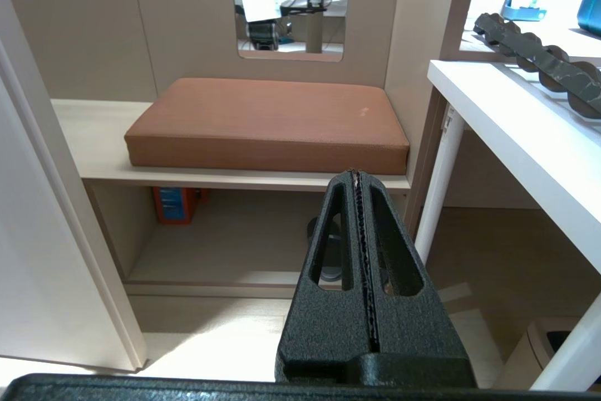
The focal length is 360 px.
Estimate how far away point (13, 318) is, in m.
0.843
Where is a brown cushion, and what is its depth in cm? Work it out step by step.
Location: (267, 123)
Endpoints: (136, 120), (402, 130)
Apparent span = sqrt((402 - 136)^2 + (130 - 120)^2) = 266 px
Actual span ≈ 69.1 cm
Depth = focal length * actual span / apparent span = 360 * 69.1 / 266 = 93.5 cm
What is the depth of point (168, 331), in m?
1.019
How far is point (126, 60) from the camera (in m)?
1.174
